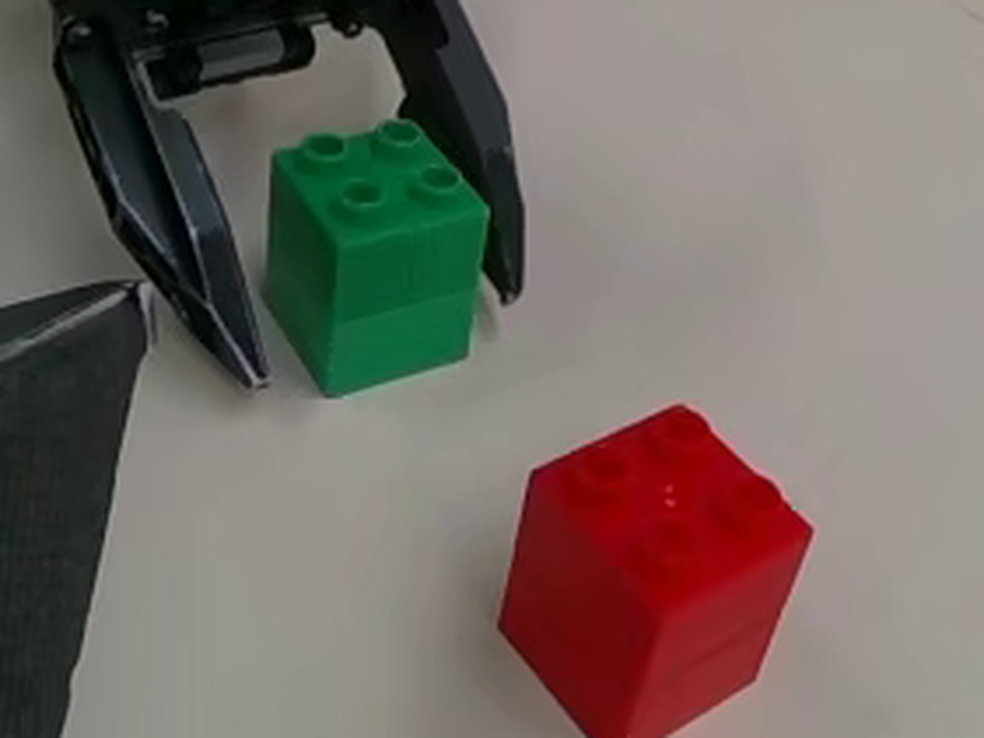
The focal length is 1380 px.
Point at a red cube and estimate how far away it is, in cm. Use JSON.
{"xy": [656, 554], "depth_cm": 19.0}
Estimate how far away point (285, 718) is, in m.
0.200
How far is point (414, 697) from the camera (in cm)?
20.6
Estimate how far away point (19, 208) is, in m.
0.280
